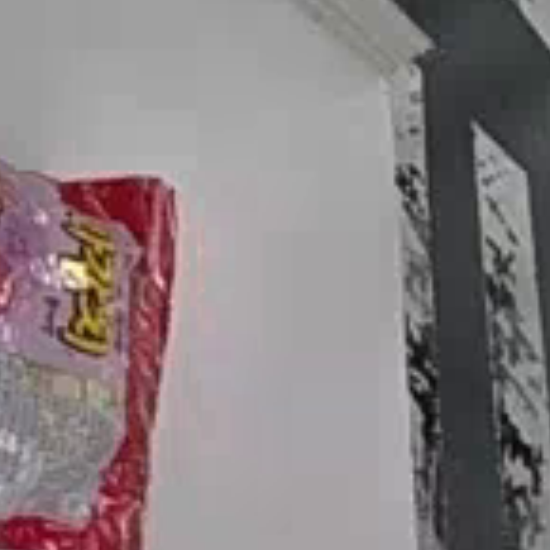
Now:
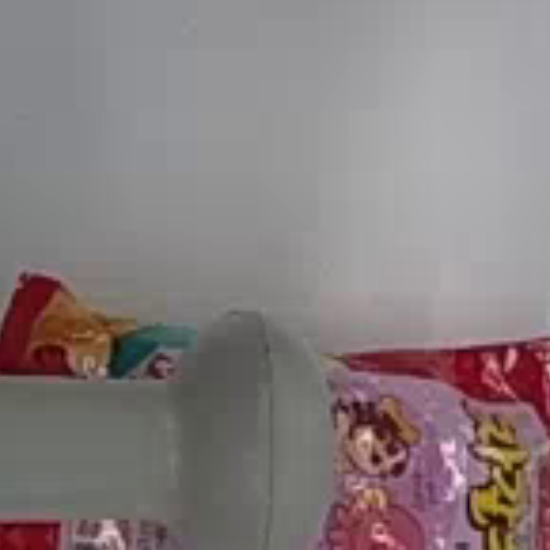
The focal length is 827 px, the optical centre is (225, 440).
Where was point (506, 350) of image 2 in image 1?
[102, 185]
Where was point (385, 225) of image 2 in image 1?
[0, 88]
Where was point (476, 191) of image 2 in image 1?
[87, 88]
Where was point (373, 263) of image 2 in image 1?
out of view
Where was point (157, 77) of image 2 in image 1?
out of view
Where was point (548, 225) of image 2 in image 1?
[151, 135]
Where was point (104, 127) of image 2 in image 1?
out of view
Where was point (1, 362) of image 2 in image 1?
out of view
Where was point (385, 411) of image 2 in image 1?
out of view
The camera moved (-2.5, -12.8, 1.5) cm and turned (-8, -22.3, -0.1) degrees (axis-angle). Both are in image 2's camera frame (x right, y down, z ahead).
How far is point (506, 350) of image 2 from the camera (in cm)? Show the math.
In image 1: (102, 185)
Lens distortion: small
Without the rotation = (102, 185) rotated by (8, 22.3, 0.1) degrees = (432, 44)
Parallax in y = 44 − 350 = -306 px
Pixels from centre = 44 − 440 = -396 px
Depth = (focal length × move down − pixels from centre × move ahead) ÷ parallax = (827 × (-12.8) − (-396) × 1.5) ÷ (-306) = (-10585.6 − (-594)) ÷ (-306) = -9991.6 ÷ (-306) = 32.7 cm
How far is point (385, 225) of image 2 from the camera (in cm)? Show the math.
In image 1: (0, 88)
Lens distortion: small
Without the rotation = (0, 88) rotated by (8, 22.3, 0.1) degrees = (325, -46)
Parallax in y = -46 − 225 = -271 px
Pixels from centre = -46 − 440 = -486 px
Depth = (focal length × move down − pixels from centre × move ahead) ÷ parallax = (827 × (-12.8) − (-486) × 1.5) ÷ (-271) = (-10585.6 − (-729)) ÷ (-271) = -9856.6 ÷ (-271) = 36.4 cm
